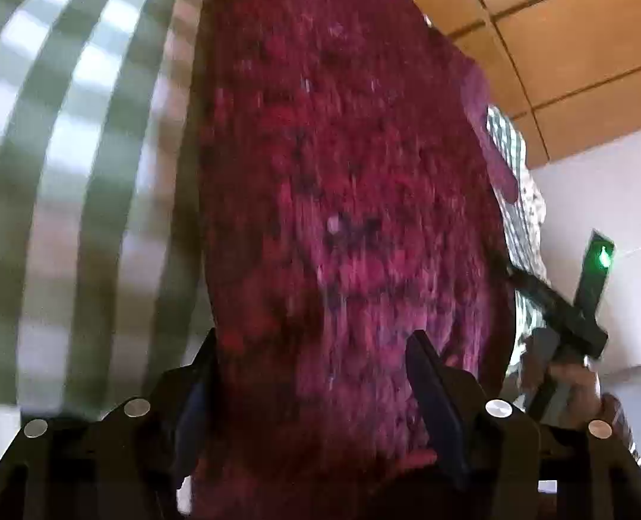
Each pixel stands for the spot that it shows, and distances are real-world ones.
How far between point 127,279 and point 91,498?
65 millimetres

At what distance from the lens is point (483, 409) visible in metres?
0.076

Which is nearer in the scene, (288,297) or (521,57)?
(288,297)

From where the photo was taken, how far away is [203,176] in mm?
123

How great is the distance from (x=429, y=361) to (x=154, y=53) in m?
0.150

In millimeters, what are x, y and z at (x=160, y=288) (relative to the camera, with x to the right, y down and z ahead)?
(-50, 9, 107)

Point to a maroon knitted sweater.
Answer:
[349,160]

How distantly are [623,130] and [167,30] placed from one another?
4.390ft

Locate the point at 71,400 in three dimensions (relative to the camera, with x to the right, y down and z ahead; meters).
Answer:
(-0.070, 0.040, 0.081)

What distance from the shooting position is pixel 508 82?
73.9 centimetres

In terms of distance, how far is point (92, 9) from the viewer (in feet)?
0.320

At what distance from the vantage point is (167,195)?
0.375 feet

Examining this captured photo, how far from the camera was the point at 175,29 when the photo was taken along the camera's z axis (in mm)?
131

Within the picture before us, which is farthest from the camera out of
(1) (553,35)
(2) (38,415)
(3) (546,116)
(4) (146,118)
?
(3) (546,116)

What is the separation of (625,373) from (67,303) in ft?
4.395

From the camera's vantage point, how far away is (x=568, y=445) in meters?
0.067

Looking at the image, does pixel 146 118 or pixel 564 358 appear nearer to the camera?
pixel 146 118

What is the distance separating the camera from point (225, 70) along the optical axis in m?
0.131
